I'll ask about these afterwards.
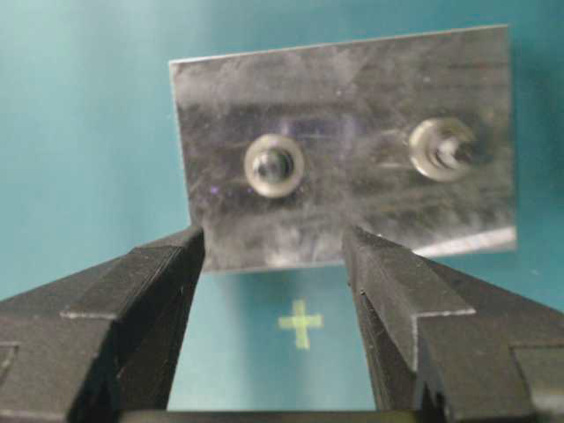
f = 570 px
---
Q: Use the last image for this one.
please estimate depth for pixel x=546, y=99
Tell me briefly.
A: The range from the camera to pixel x=546, y=99 is 10.8 in.
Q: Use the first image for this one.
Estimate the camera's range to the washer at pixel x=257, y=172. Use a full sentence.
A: The distance between the lens and the washer at pixel x=257, y=172 is 8.3 in.
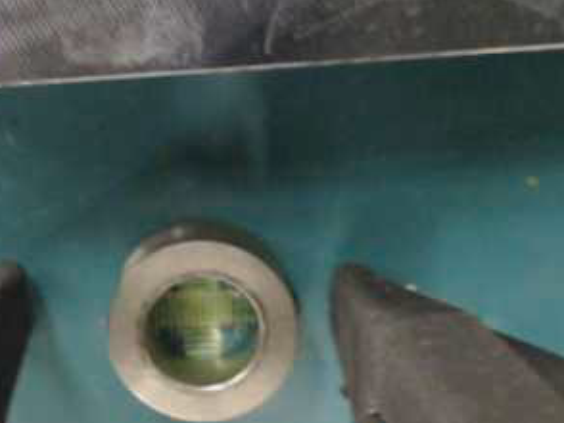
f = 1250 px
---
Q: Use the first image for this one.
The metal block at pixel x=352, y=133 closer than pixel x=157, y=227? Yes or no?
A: yes
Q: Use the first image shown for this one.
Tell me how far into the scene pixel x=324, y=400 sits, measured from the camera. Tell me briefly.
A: Along the camera's viewing axis, pixel x=324, y=400 is 12.1 in out.
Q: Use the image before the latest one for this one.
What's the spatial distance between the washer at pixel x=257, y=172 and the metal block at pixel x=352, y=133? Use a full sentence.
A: Going straight from the washer at pixel x=257, y=172 to the metal block at pixel x=352, y=133 covers 2.6 in.
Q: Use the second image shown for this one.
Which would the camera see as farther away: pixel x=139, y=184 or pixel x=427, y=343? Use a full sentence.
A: Between pixel x=427, y=343 and pixel x=139, y=184, the one that lies farther from the camera is pixel x=139, y=184.
